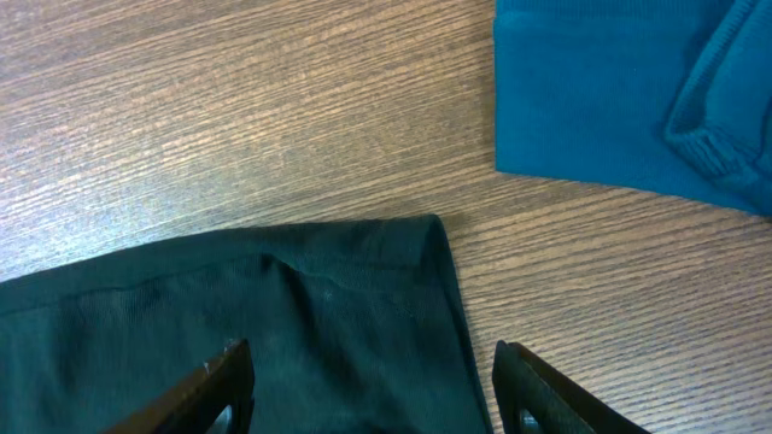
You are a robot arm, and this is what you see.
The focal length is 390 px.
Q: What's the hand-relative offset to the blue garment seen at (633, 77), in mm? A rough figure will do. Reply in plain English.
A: Go 91 mm right, 58 mm up and 78 mm forward.
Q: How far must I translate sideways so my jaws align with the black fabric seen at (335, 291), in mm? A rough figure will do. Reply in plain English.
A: About 18 mm left.
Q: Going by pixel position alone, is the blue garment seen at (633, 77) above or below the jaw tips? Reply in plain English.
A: The blue garment seen at (633, 77) appears above the jaw tips in the camera image.
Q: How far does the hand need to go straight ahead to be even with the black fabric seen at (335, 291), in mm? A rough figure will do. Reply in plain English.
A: 55 mm from the fingertips.
